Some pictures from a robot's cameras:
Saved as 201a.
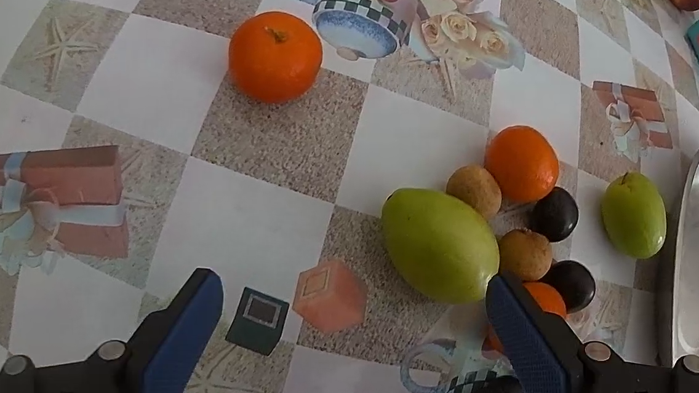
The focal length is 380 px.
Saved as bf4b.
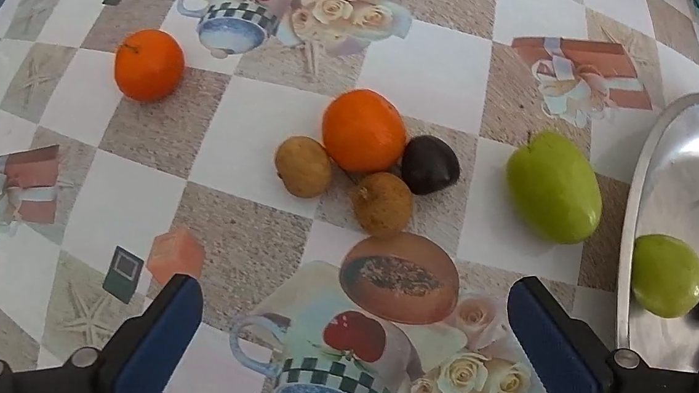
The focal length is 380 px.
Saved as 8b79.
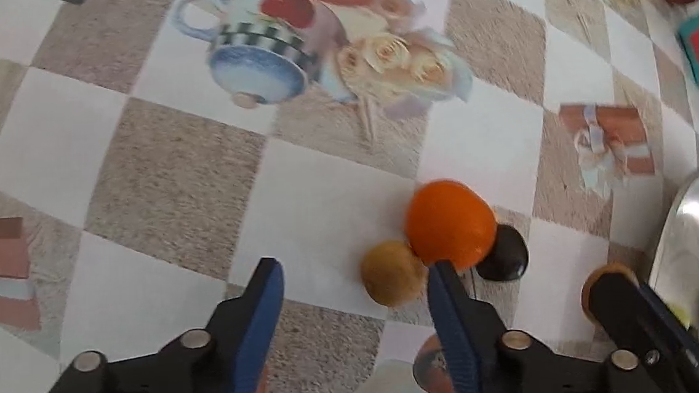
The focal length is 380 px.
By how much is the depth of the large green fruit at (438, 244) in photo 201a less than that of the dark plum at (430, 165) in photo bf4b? 2.4 cm
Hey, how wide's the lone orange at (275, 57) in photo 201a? 3.8 cm
